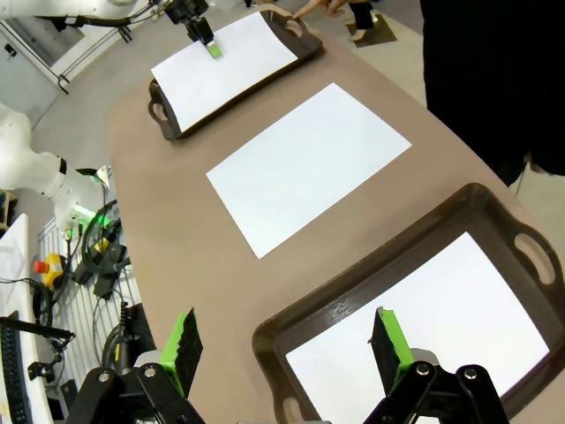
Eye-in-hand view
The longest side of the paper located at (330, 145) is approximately 30cm.
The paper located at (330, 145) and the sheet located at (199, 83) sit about 40cm from each other.
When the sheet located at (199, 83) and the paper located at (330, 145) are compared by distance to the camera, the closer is the paper.
